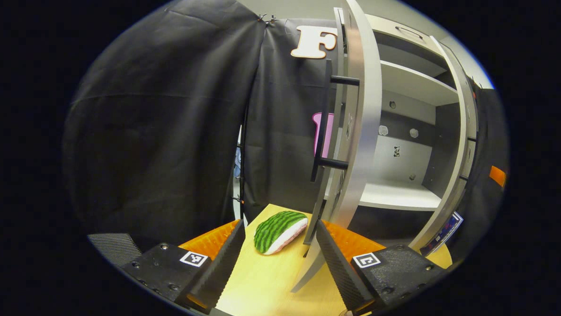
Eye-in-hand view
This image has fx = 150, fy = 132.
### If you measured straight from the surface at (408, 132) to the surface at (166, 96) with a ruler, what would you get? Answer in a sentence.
Measured in 3D, the distance from the surface at (408, 132) to the surface at (166, 96) is 91.7 centimetres.

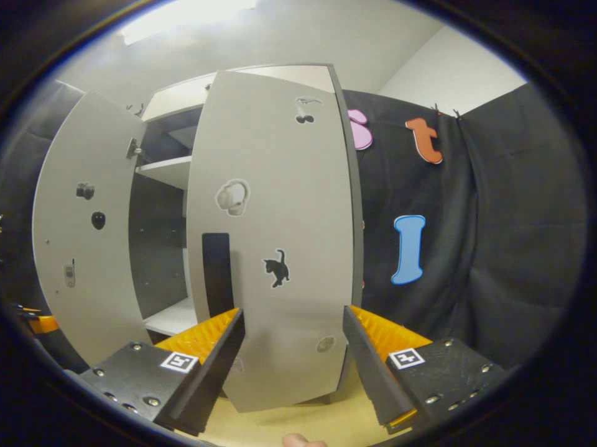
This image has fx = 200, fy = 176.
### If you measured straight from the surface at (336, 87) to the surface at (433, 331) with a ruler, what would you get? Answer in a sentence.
Measured in 3D, the distance from the surface at (336, 87) to the surface at (433, 331) is 123.5 centimetres.

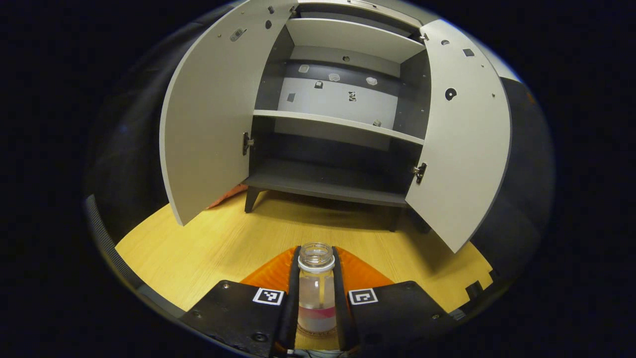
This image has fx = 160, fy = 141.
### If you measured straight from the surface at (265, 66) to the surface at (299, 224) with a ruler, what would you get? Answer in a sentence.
Measured in 3D, the distance from the surface at (265, 66) to the surface at (299, 224) is 53.4 centimetres.

